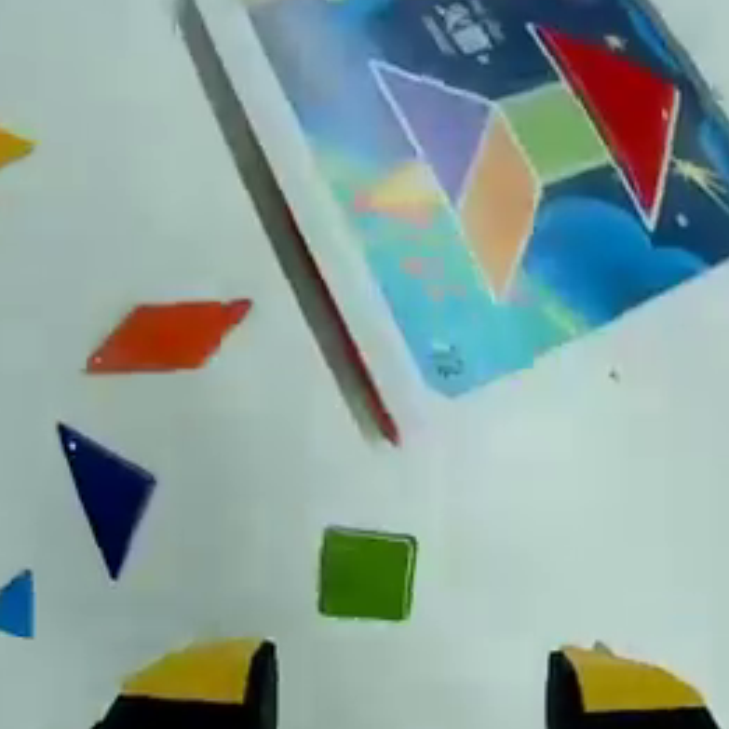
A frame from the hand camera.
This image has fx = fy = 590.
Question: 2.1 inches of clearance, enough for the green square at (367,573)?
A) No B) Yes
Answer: B

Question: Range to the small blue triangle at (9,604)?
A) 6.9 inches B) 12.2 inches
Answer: A

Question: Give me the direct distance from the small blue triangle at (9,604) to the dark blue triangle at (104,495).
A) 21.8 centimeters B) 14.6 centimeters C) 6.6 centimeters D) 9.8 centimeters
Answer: C

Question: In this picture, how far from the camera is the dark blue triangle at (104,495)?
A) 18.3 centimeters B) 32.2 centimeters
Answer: A

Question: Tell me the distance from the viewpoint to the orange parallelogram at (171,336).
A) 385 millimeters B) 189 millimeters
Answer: B

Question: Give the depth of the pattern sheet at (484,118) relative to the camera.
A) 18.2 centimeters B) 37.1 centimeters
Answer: A

